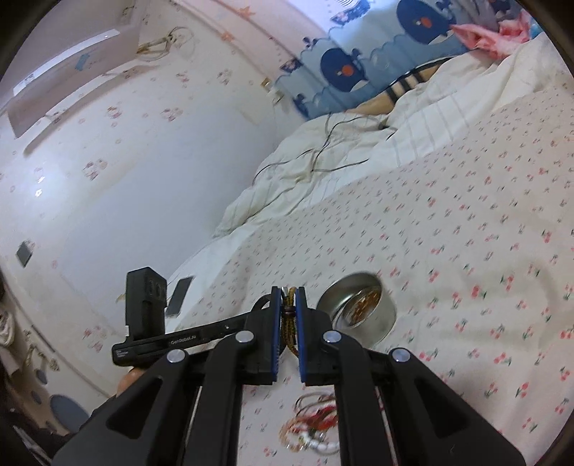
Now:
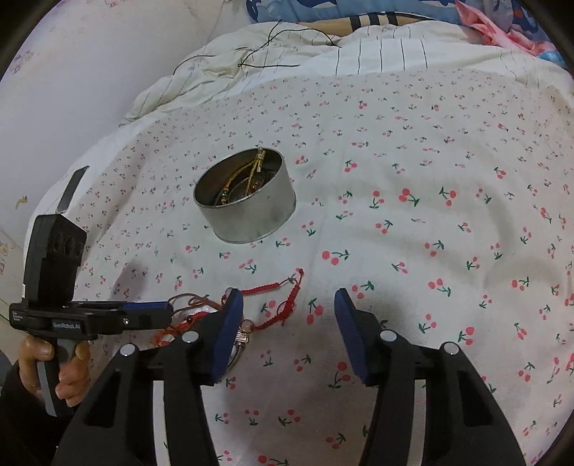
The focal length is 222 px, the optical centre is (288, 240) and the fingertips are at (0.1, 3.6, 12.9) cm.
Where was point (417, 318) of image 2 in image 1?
[484, 387]
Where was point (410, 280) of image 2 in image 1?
[481, 361]
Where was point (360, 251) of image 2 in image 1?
[445, 348]
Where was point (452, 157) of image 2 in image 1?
[508, 237]
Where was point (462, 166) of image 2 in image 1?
[516, 247]
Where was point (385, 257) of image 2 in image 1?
[463, 348]
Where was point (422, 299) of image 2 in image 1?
[489, 372]
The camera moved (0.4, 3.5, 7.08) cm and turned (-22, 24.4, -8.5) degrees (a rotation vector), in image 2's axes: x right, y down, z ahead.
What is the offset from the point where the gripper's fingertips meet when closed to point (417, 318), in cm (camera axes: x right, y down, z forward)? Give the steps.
Same point in image 1: (484, 387)
Lens distortion: too large to triangulate
Depth ~ 11.0 cm
Right of the camera ~ 7.7 cm
Down from the camera ~ 4.6 cm
Offset = (right, down, depth) - fingertips = (7.7, 4.6, 11.0) - (0.1, 3.6, 12.9) = (7.6, 1.0, -1.9) cm
If I closed now, would that point be between the fingertips? no
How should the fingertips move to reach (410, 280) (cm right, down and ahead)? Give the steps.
Same point in image 1: (481, 361)
Lens distortion: too large to triangulate
Depth ~ 12.7 cm
Right of the camera ~ 8.0 cm
Down from the camera ~ 2.6 cm
Offset = (right, down, depth) - fingertips = (8.0, 2.6, 12.7) - (0.1, 3.6, 12.9) = (7.9, -1.0, -0.2) cm
If I closed now, would that point be between the fingertips? no
